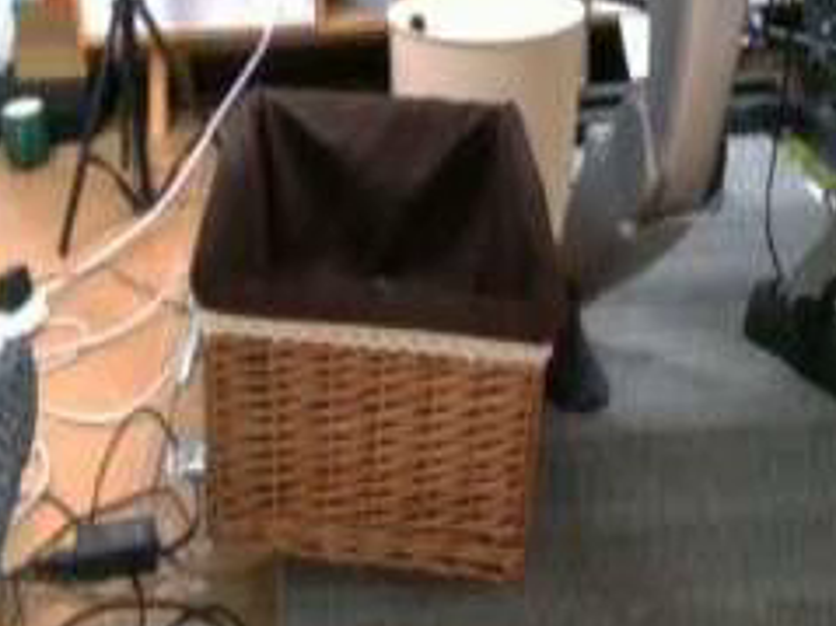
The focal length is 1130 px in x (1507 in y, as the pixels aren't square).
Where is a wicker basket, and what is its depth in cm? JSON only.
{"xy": [369, 445], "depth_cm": 99.3}
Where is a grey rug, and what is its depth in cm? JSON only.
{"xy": [767, 557], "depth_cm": 105.5}
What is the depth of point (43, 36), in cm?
235.4
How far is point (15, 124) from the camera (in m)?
2.28
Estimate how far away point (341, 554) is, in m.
1.03
